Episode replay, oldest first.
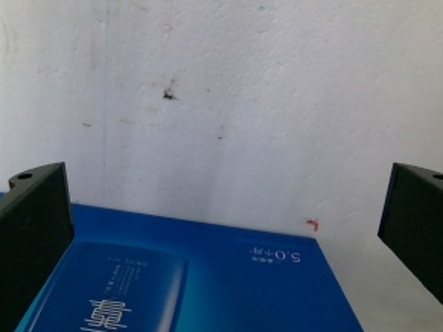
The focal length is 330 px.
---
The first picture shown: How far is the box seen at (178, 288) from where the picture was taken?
around 16.8 cm
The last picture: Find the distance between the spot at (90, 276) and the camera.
around 16.3 cm
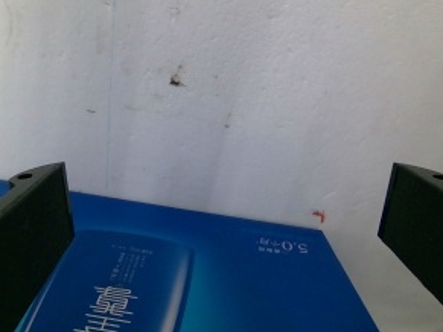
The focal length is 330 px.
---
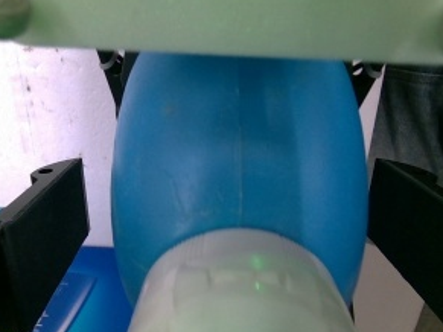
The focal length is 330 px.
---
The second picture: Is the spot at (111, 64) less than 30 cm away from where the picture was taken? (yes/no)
yes
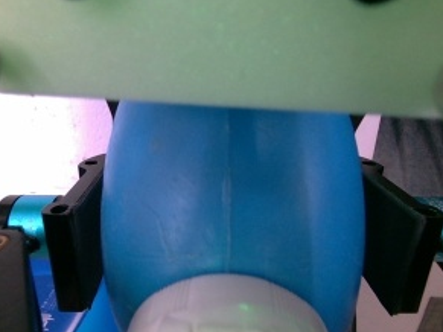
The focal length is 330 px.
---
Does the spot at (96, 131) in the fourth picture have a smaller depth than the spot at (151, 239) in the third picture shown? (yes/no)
no
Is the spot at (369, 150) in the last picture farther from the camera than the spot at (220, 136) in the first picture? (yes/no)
yes
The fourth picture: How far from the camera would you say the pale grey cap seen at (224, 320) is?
around 5.2 cm
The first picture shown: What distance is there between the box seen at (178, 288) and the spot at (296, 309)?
around 6.1 cm
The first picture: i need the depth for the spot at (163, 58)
around 19.9 cm
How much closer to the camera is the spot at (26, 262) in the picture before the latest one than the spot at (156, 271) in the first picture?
10.6 cm
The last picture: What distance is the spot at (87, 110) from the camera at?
around 27.4 cm
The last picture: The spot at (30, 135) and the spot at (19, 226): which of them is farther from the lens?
the spot at (30, 135)
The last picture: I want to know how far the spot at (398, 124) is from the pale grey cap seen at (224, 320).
around 37.0 cm
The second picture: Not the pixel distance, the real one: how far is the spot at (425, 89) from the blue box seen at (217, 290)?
around 17.5 cm
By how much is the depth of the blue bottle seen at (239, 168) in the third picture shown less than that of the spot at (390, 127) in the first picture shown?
15.6 cm
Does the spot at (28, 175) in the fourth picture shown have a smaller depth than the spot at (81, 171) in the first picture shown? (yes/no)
no
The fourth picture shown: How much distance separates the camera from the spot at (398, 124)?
around 36.5 cm
